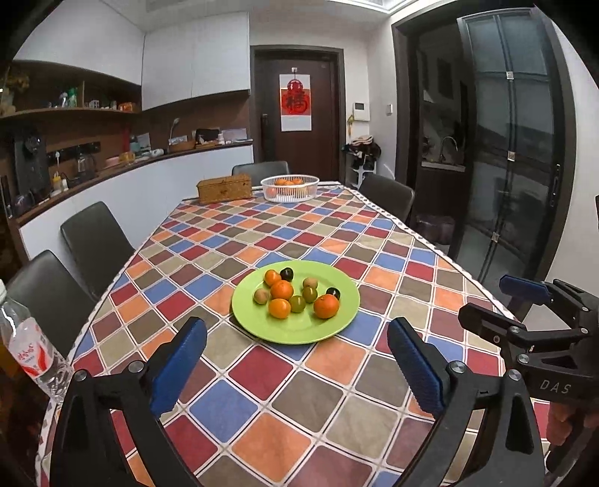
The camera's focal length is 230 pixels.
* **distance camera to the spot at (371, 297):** 40.9 centimetres
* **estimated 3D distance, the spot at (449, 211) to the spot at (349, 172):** 123.5 centimetres
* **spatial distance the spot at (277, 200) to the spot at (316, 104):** 187.4 centimetres
